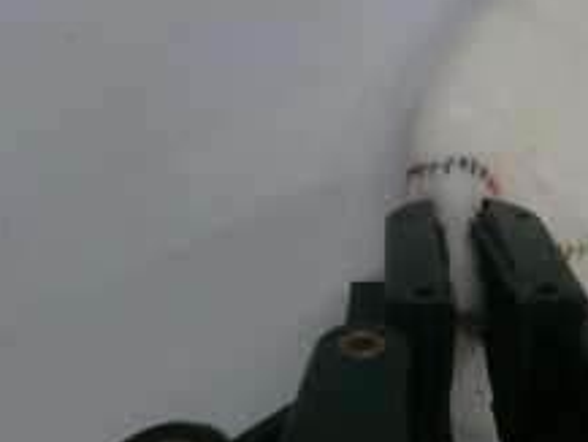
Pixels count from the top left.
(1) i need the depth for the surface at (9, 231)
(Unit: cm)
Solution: around 11.7 cm
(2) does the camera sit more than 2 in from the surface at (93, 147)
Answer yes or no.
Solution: yes
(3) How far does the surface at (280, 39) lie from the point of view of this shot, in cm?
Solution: around 13.5 cm
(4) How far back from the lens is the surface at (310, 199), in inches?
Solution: around 4.9 in
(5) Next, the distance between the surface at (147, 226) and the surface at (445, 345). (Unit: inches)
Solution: around 2.6 in
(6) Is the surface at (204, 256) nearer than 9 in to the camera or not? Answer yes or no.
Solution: yes
